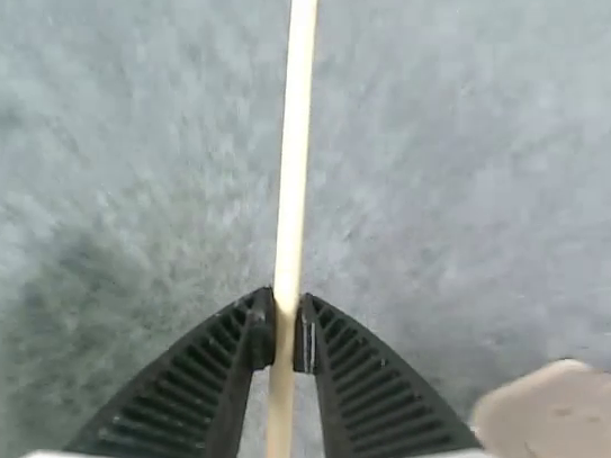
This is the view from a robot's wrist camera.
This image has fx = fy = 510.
Q1. What's farther from the viewpoint: point [154, 275] or point [369, 9]?
A1. point [369, 9]

Q2. In the actual world, point [410, 293] is how far from point [154, 275]? I need it in m.
A2. 0.128

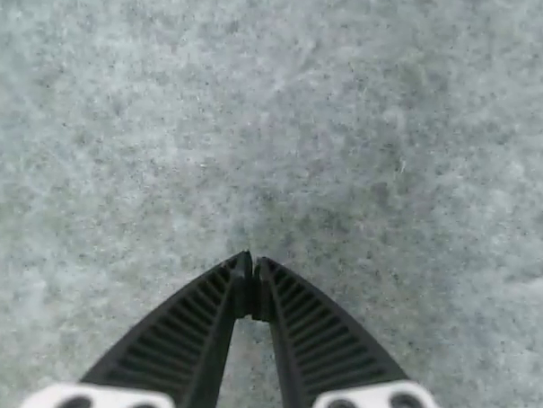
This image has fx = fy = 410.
Q3. What's farther from the viewpoint: point [64, 65] or point [297, 307]?
A3. point [64, 65]

Q4. In the actual world, point [297, 307] is how far from point [93, 208]? I need it in m.
A4. 0.082

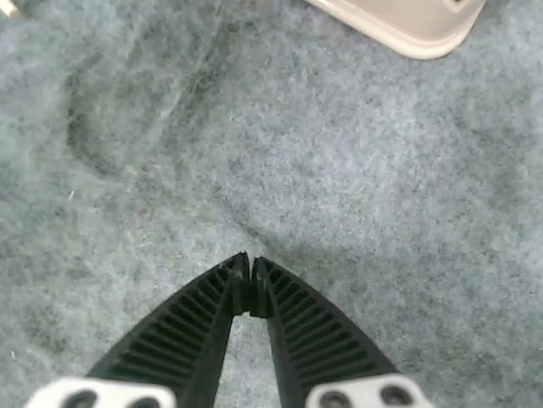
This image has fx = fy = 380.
Q5. In the actual world, point [127, 134] is how far from point [489, 74]? I need it in m.
A5. 0.137

